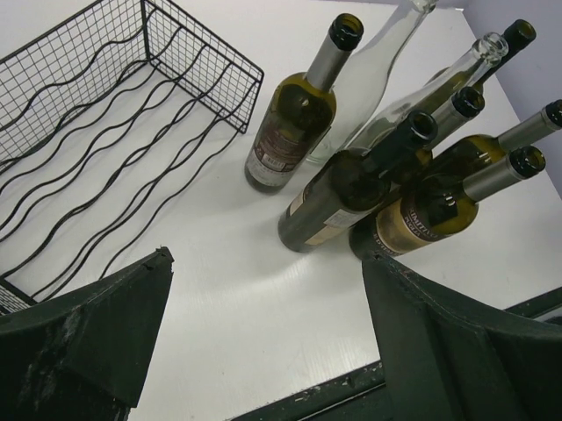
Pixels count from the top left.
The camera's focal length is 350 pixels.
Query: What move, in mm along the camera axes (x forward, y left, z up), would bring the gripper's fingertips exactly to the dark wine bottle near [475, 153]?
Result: (268, -242, 94)
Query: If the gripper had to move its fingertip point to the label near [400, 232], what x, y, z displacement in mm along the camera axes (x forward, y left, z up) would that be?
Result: (284, -155, -4)
